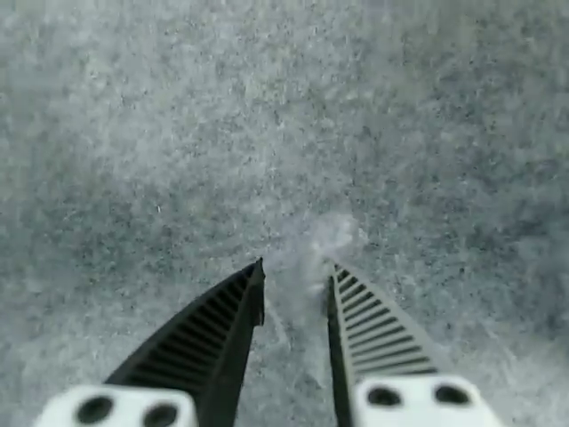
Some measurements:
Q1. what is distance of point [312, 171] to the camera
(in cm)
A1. About 17.7 centimetres.

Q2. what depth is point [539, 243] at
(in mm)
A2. About 170 millimetres.

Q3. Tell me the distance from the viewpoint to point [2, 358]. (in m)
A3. About 0.180 metres.

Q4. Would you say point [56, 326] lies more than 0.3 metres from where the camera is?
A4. No.

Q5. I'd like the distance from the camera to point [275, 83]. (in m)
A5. About 0.180 metres.

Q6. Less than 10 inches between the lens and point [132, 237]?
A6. Yes.

